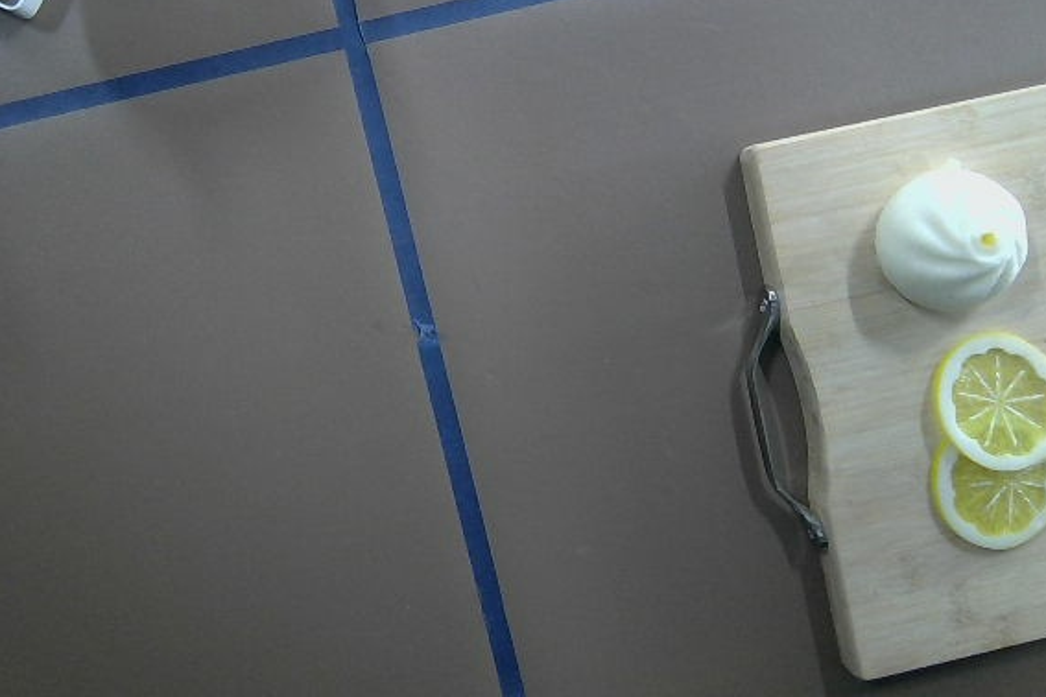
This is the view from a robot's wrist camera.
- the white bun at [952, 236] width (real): 59mm
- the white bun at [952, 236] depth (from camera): 340mm
